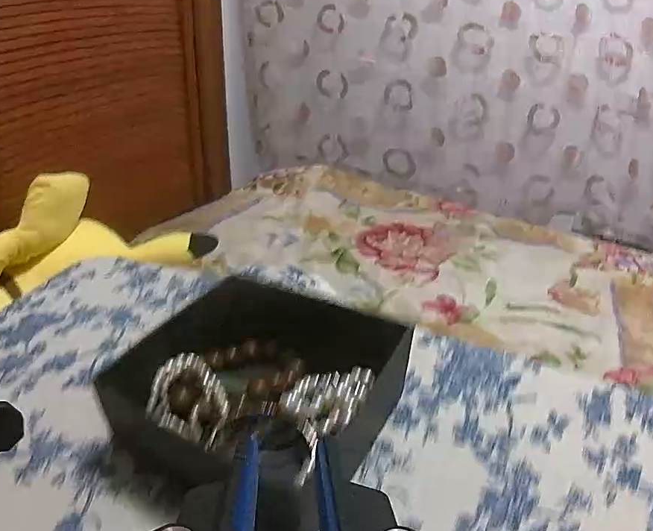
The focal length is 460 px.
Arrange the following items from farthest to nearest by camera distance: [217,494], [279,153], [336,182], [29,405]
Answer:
[279,153]
[336,182]
[29,405]
[217,494]

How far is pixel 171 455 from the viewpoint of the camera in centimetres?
19.7

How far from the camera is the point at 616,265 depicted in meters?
1.113

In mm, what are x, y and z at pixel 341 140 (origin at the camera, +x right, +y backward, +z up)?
(77, -2196, 613)

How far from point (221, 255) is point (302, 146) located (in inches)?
55.99

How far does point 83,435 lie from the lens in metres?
0.244

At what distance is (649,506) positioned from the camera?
19.4cm

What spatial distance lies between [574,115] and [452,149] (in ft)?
1.957

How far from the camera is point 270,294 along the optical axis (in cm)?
29.4

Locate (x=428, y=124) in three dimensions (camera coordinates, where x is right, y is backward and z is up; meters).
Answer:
(0.466, -2.003, 0.649)

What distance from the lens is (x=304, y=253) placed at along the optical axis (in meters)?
1.089

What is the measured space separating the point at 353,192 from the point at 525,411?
47.72 inches

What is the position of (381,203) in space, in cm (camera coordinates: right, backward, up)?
(17.0, -141.2, 19.4)

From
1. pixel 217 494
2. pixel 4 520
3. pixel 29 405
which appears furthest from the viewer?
pixel 29 405

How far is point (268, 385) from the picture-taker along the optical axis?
0.848 ft

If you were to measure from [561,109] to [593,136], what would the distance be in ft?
0.588

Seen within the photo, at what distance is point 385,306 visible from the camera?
0.885 metres

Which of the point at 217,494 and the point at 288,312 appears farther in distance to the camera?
the point at 288,312

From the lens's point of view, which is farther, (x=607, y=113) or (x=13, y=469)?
(x=607, y=113)

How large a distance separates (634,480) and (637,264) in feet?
3.817

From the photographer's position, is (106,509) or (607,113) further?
(607,113)

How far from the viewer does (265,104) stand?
2.265 metres

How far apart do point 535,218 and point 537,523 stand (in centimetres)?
200.7
